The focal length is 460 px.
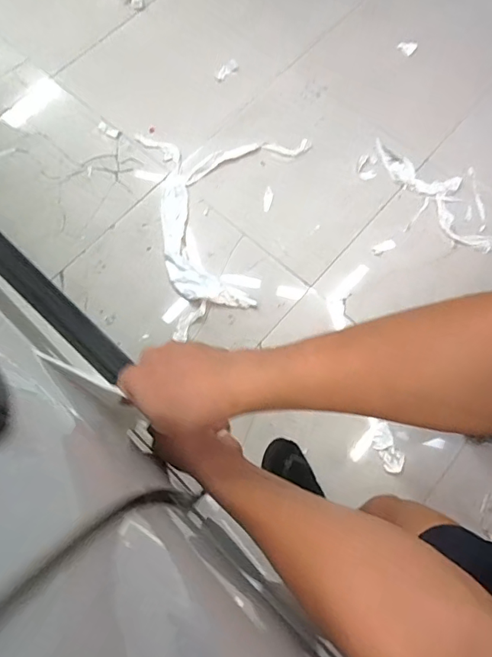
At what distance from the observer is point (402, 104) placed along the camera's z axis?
162.6 cm

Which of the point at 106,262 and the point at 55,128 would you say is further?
the point at 55,128

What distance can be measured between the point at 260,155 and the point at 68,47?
94.9 centimetres

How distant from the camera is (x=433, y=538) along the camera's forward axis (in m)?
0.59

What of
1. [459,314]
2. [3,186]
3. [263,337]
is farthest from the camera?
[3,186]

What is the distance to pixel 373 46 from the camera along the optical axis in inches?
62.38

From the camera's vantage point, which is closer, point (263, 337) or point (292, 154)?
point (263, 337)

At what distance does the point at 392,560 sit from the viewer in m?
0.29

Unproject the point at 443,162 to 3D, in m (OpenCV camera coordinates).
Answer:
(0.692, -0.582, 1.539)

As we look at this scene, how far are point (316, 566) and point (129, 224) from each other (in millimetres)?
1321

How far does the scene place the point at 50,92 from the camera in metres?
1.64

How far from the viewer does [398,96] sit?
163.0 cm

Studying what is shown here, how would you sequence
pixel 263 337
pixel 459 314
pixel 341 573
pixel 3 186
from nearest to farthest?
pixel 459 314 < pixel 341 573 < pixel 263 337 < pixel 3 186

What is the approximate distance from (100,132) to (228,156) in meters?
0.46

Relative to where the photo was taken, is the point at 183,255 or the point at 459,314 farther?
the point at 183,255

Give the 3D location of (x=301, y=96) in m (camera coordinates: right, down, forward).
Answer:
(0.200, -0.844, 1.605)

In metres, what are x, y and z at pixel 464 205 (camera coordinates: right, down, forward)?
(0.705, -0.398, 1.421)

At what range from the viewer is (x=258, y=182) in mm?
1491

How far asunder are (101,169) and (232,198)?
0.46m

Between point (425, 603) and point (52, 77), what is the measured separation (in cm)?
191.9

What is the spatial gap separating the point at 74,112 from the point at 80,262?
1.935 feet

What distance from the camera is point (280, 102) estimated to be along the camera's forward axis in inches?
64.12

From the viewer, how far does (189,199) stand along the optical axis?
1.47m
